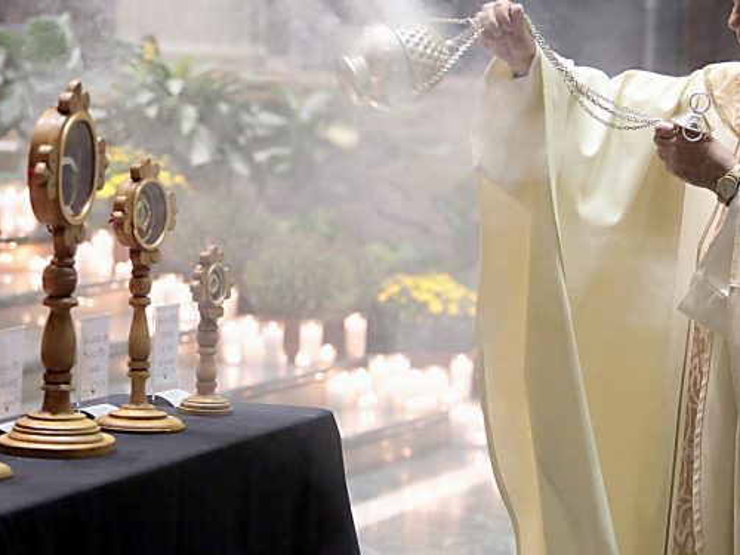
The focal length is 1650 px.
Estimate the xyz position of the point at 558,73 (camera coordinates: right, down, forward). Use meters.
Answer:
(0.43, -0.46, 3.72)

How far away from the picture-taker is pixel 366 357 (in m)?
9.18

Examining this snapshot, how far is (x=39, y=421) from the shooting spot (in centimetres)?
279

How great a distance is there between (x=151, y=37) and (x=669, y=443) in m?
6.84

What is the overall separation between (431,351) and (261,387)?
90.3 inches

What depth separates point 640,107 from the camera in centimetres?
386

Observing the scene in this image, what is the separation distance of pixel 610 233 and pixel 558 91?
0.35m

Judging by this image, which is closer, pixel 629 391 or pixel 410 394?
pixel 629 391

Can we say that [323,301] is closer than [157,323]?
No

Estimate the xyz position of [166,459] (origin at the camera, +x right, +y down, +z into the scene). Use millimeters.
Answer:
(-348, 312, 2825)

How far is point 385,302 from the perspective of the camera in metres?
9.79

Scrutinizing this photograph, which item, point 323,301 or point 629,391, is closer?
point 629,391

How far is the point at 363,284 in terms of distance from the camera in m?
9.79

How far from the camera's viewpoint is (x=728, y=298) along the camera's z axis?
3.43 meters

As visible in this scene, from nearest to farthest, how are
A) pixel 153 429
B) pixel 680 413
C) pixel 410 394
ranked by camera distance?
pixel 153 429, pixel 680 413, pixel 410 394

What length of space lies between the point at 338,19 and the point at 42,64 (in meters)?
4.17

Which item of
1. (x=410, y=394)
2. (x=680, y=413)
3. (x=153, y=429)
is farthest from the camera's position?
(x=410, y=394)

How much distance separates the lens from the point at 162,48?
1058cm

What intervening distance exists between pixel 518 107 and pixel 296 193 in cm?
661

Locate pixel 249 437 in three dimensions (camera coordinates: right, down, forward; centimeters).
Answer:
(-23, 30, 313)

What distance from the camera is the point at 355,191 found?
34.0 feet

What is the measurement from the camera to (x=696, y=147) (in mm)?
3426

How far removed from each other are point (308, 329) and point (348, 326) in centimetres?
47
